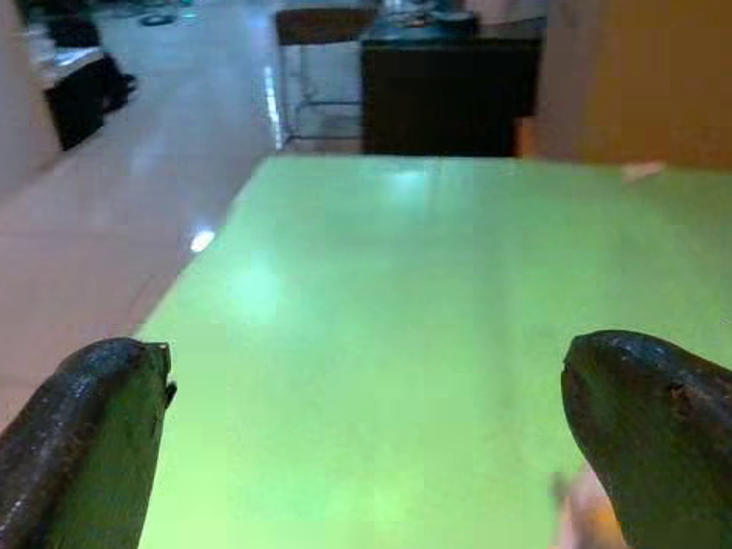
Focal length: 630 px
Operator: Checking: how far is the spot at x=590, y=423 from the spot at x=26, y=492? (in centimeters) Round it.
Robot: Somewhere around 8 centimeters.
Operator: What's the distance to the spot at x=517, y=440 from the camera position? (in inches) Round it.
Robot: The camera is 10 inches from the spot at x=517, y=440.
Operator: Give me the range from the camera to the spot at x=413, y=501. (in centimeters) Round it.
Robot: 24 centimeters or so.
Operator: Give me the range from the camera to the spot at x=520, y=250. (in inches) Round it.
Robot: Looks like 15 inches.
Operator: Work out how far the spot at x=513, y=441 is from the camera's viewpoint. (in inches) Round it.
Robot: The depth is 10 inches.
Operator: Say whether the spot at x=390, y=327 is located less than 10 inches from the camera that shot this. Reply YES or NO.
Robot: NO.
